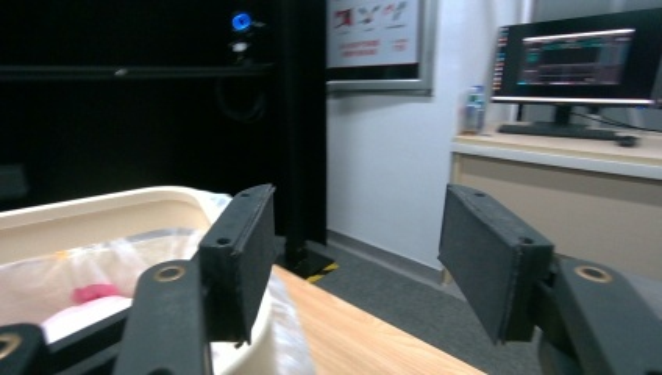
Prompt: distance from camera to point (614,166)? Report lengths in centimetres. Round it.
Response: about 108 centimetres

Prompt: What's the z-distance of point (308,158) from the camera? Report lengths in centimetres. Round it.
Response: about 164 centimetres

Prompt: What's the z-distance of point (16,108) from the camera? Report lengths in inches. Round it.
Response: about 39 inches

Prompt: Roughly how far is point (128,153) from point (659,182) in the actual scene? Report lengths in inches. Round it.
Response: about 69 inches

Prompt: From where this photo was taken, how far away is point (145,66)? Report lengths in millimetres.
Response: about 1218 millimetres

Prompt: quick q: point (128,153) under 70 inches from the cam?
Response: yes

